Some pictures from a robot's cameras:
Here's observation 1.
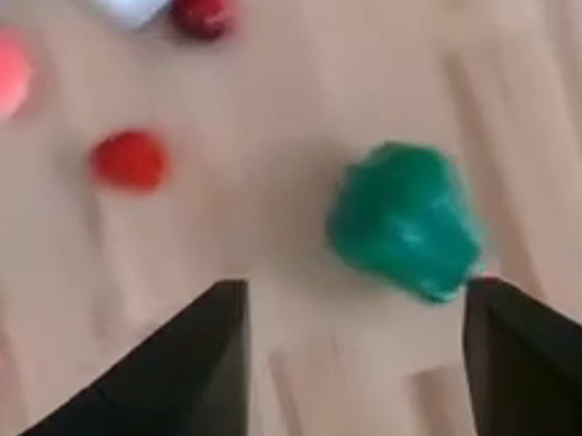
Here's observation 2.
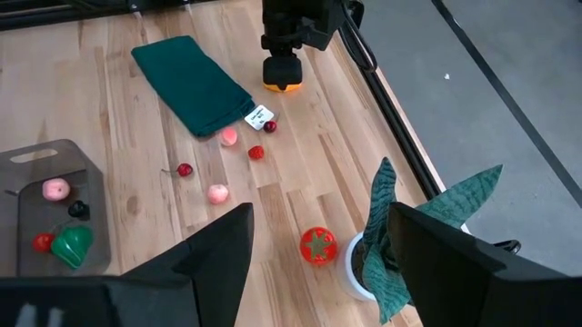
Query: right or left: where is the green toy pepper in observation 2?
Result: left
